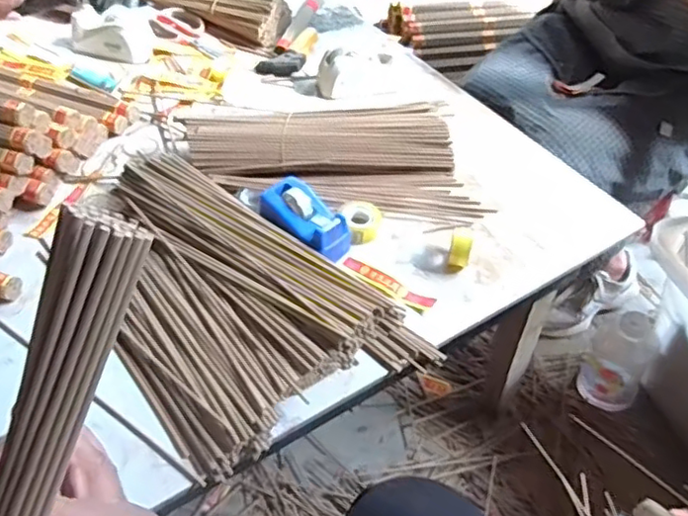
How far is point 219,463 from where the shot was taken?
20.06 inches

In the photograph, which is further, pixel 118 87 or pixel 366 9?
pixel 366 9

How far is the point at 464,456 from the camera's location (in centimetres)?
97.3

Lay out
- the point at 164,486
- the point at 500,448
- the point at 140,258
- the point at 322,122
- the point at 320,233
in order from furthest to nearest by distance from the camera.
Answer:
the point at 500,448 → the point at 322,122 → the point at 320,233 → the point at 164,486 → the point at 140,258

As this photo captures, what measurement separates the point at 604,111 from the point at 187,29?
64.1cm

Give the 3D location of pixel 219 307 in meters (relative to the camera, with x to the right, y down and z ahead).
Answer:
(-0.119, 0.048, 0.599)

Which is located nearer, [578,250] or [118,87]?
[578,250]

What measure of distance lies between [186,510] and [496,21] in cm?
103.4

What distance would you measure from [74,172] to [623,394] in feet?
2.974

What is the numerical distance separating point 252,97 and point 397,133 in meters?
0.237

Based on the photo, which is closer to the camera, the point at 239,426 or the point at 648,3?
the point at 239,426

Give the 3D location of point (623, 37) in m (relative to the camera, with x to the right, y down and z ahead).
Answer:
(0.413, -0.327, 0.924)

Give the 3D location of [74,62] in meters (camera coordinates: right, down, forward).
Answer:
(-0.390, -0.282, 0.900)

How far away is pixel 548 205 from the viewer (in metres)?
0.755

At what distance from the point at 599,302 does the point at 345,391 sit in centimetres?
71.0

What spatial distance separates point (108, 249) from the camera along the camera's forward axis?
21.9 centimetres

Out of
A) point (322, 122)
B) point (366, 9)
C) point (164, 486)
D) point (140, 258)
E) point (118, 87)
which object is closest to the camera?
point (140, 258)

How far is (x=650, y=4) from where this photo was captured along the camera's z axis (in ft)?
2.929

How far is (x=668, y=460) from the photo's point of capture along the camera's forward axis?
100.4cm

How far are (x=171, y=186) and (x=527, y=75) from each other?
580mm

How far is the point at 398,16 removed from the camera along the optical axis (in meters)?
1.220

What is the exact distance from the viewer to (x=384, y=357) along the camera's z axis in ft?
1.950

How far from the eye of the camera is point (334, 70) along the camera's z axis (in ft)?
2.814
